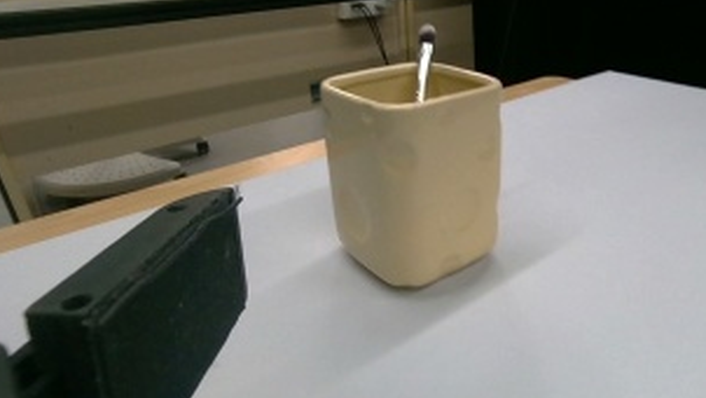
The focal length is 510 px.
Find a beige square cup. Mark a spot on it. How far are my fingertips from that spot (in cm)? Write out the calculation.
Where the fingertips would meet: at (472, 208), depth ≈ 11.4 cm
Beige square cup: at (412, 151), depth ≈ 24.5 cm
Ahead = object depth - fingertip depth = 24.5 - 11.4 = 13.1 cm
Right of the fingertips ≈ -1.8 cm
Down from the fingertips ≈ -1.9 cm
Distance = sqrt(ahead^2 + right^2 + down^2) = sqrt(13.1^2 + (-1.8)^2 + (-1.9)^2) = 13.4 cm
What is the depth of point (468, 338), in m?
0.252
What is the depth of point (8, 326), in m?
0.271
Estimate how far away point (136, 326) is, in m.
0.062
